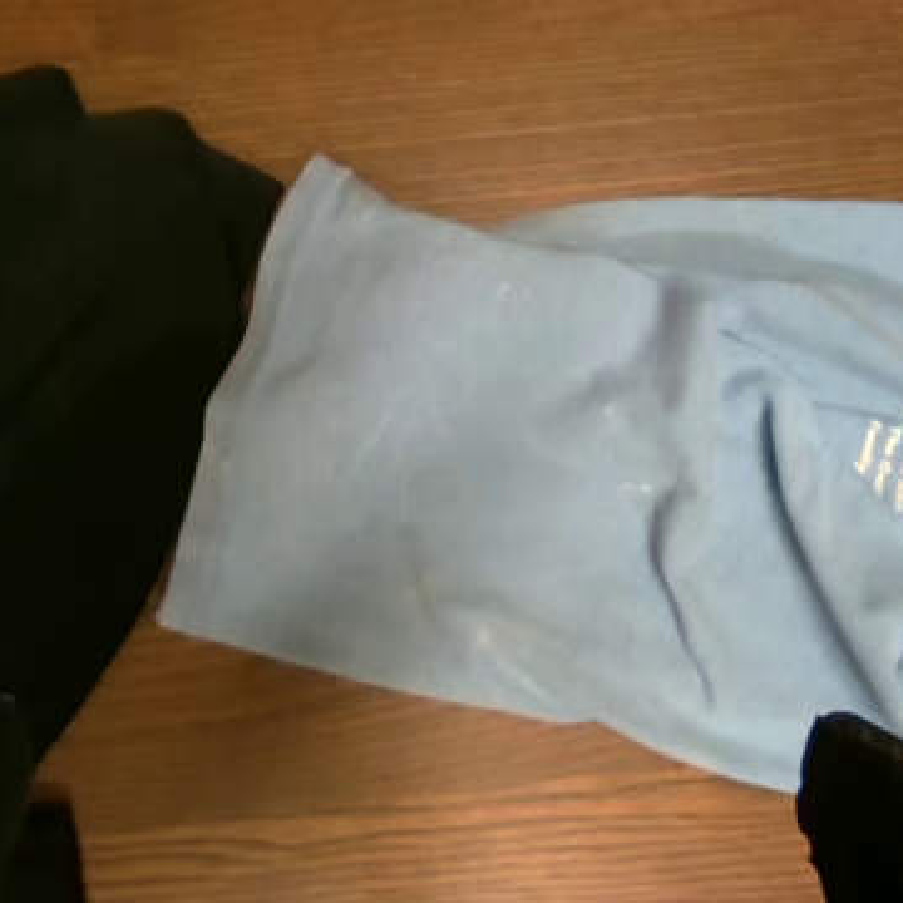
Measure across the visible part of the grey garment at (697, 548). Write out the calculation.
Actual size ~ 22.0 cm
Edge pixels: (682, 759), (723, 201)
Apparent size = sqrt((723 - 682)**2 + (759 - 201)**2) = 560 px
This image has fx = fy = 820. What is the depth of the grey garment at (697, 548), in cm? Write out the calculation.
Distance = focal length * actual size / apparent size = 820 * 22.0 / 560 = 32.2 cm
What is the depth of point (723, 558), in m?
0.321
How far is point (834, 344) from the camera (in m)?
0.319
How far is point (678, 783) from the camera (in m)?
0.324
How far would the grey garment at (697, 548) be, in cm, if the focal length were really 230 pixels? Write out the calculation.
Distance = focal length * actual size / apparent size = 230 * 22.0 / 560 = 9.0 cm
